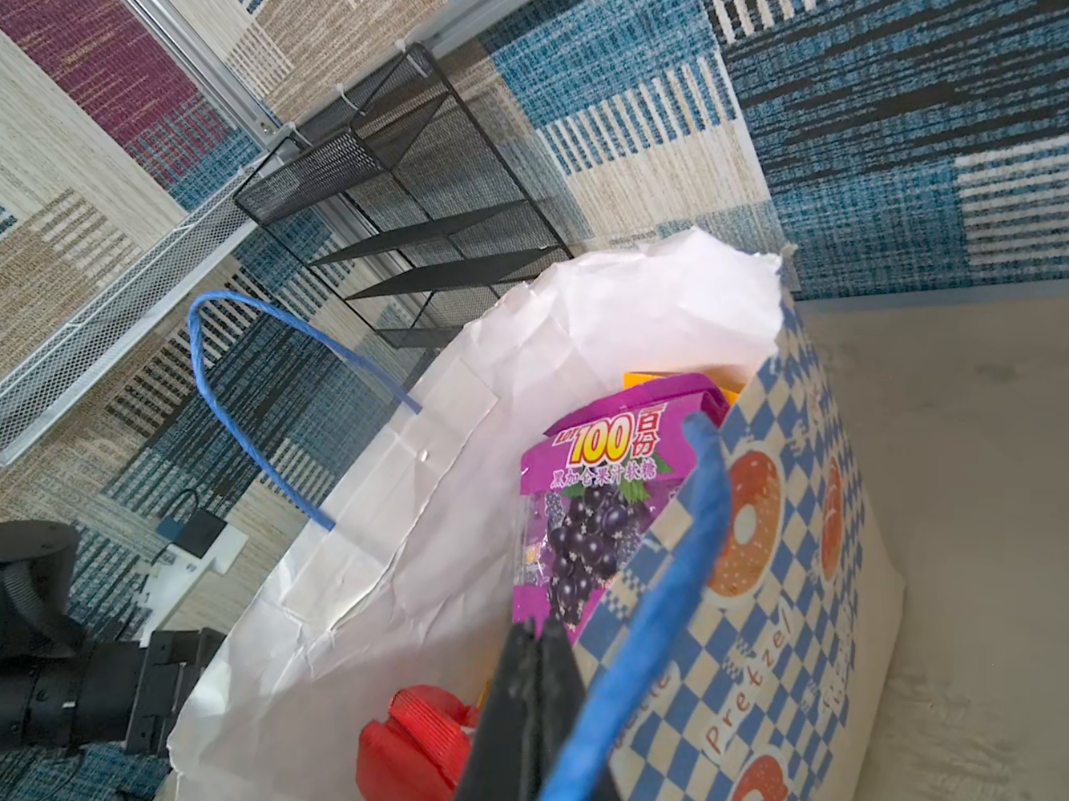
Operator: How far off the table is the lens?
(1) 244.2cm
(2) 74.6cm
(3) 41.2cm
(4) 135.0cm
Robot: 3
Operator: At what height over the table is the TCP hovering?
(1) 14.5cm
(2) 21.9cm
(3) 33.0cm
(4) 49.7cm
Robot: 3
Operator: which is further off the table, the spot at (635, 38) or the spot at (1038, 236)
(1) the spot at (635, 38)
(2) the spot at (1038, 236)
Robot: 1
